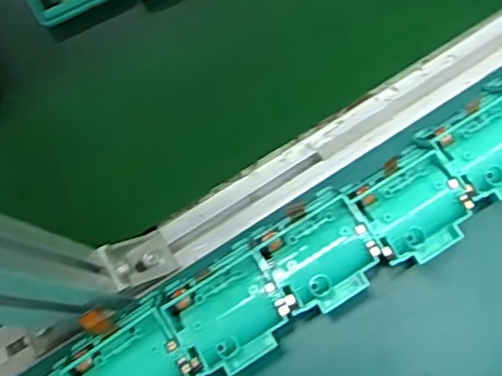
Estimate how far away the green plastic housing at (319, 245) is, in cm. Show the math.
Edges: (274, 281), (367, 227)
Actual span: about 7.8 cm
Apparent span = sqrt((367 - 274)^2 + (281 - 227)^2) = 108 px
Focal length: about 620 px
Depth = focal length * actual span / apparent span = 620 * 7.8 / 108 = 44.8 cm
